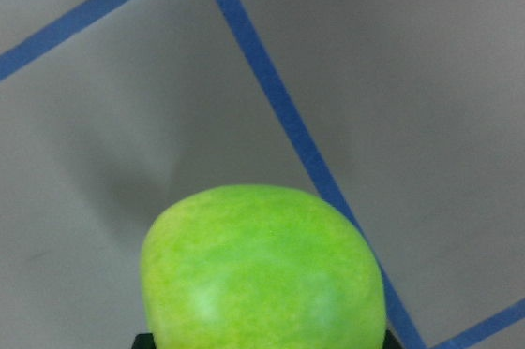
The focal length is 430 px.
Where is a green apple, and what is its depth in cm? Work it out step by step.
Pixel: (263, 287)
Edge pixels: (144, 300), (383, 300)
Size in the image = 383 - 144 = 239 px
True size: about 8.3 cm
Depth = focal length * true size / size in the image = 430 * 8.3 / 239 = 14.9 cm
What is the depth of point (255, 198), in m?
0.159
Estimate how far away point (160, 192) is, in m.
0.215
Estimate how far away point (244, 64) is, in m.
0.206
